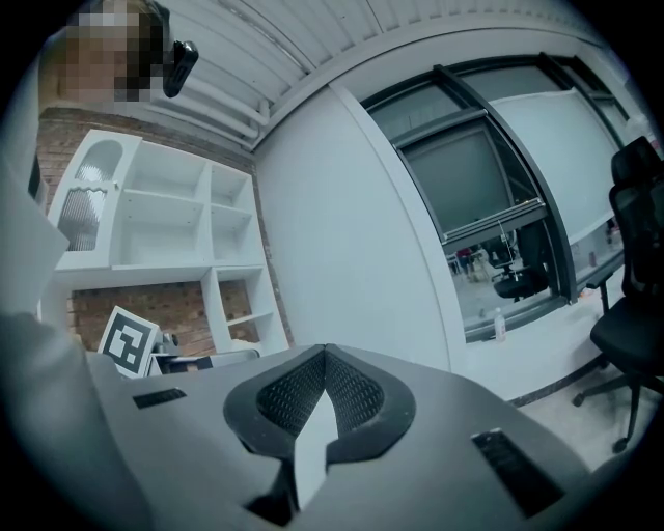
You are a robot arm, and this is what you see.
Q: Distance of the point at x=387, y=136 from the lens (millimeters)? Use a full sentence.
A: In camera coordinates, the point at x=387, y=136 has a depth of 1038 millimeters.
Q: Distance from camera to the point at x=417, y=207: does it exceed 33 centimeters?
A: Yes
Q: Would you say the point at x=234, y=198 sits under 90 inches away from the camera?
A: Yes
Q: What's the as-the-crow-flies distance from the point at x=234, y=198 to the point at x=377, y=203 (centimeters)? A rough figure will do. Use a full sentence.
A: The point at x=234, y=198 and the point at x=377, y=203 sit about 92 centimeters from each other.
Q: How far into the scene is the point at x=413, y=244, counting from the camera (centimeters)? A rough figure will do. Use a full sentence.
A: The camera is separated from the point at x=413, y=244 by 71 centimeters.
